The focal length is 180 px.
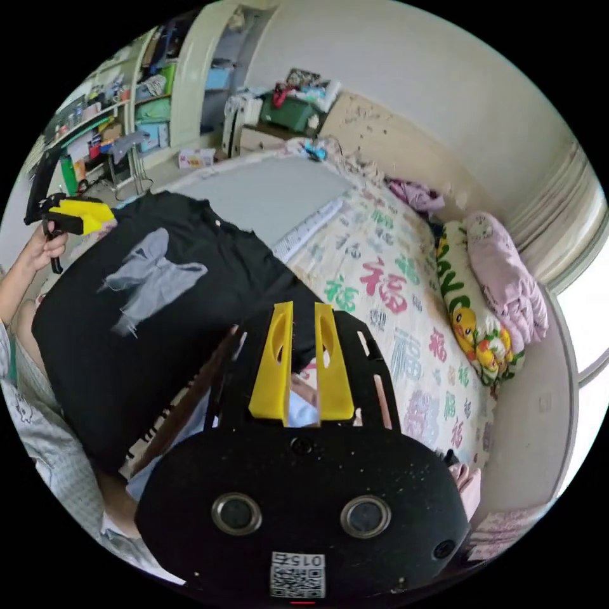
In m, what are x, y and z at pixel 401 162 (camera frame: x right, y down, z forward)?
(1.047, -1.560, 1.334)

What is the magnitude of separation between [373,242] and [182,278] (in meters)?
0.84

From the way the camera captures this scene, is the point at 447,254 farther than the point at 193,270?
Yes

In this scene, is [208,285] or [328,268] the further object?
[328,268]

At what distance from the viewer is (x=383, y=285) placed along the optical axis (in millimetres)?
695

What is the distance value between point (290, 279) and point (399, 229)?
0.97 meters

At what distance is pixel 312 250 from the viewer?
0.64 meters

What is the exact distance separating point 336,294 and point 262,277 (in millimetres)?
246

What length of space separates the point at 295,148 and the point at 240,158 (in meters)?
0.66

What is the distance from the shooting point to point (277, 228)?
61.9 centimetres

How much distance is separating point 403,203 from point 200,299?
72.59 inches

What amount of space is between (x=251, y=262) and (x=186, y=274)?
19.0cm

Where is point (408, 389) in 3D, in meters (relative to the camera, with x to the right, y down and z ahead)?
(0.362, 0.277, 0.517)

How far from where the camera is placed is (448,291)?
2.795 feet

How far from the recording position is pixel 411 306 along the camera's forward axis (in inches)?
28.14

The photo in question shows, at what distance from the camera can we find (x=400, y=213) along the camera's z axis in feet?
3.93

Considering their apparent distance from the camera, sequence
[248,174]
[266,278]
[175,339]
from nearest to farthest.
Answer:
[175,339], [266,278], [248,174]

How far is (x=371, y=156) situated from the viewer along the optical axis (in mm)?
1405

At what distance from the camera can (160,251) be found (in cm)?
40.8

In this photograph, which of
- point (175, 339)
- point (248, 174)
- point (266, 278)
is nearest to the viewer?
point (175, 339)

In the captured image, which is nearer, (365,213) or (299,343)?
(299,343)

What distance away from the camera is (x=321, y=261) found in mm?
623

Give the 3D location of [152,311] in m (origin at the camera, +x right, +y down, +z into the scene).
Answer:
(-0.374, 0.004, 0.347)
